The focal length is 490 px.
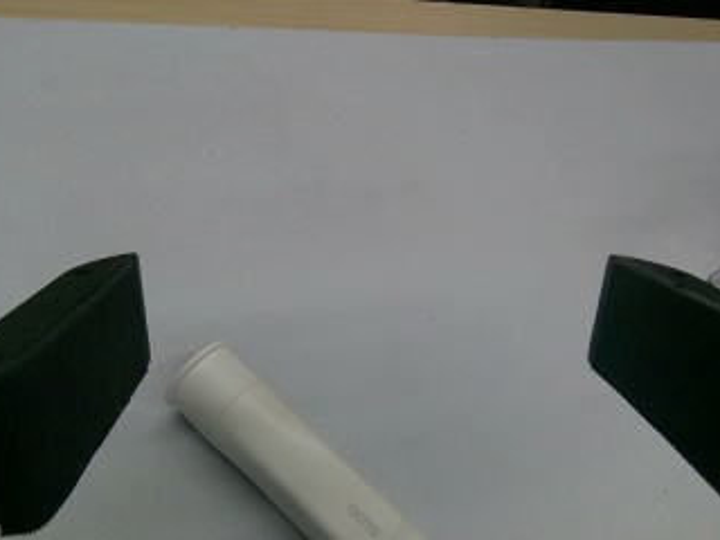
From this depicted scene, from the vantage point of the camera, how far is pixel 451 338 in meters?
0.208

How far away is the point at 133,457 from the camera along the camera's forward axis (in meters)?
0.152

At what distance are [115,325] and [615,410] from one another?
197 mm

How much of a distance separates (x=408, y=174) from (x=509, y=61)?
0.543ft

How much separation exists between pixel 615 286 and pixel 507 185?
19.5 cm

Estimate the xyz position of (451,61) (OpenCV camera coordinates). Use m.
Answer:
(0.064, -0.146, 0.346)

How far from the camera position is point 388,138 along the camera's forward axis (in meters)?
0.279

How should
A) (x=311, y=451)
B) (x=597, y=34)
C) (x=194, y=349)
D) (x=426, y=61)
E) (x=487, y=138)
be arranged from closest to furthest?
(x=311, y=451), (x=194, y=349), (x=487, y=138), (x=426, y=61), (x=597, y=34)

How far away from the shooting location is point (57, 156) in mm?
217

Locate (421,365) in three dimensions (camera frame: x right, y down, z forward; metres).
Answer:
(0.024, 0.038, 0.196)

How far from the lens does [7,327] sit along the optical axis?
0.066 m

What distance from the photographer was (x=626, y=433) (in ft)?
0.653

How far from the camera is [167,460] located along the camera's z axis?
0.154m

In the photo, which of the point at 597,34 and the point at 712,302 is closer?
the point at 712,302

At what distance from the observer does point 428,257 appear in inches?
9.12

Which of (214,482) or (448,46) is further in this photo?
(448,46)

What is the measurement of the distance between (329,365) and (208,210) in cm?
9.1

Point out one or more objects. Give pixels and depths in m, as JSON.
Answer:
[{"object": "white tube", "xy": [289, 448], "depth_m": 0.143}]
